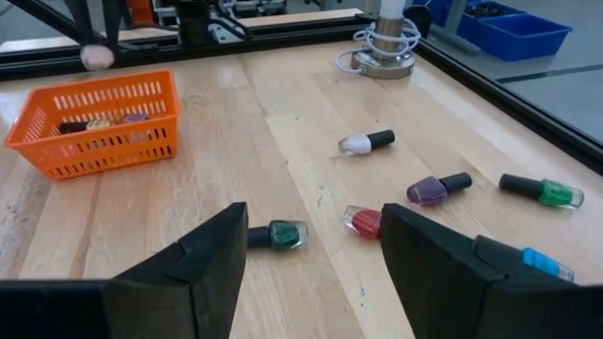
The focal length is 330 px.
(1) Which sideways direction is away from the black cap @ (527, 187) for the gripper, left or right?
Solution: Left.
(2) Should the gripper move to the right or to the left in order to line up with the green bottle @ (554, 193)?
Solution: Right.
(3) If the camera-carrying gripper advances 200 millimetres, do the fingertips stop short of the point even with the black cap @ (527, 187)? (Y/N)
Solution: N.
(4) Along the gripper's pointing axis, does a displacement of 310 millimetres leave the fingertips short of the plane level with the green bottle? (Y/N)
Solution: N.
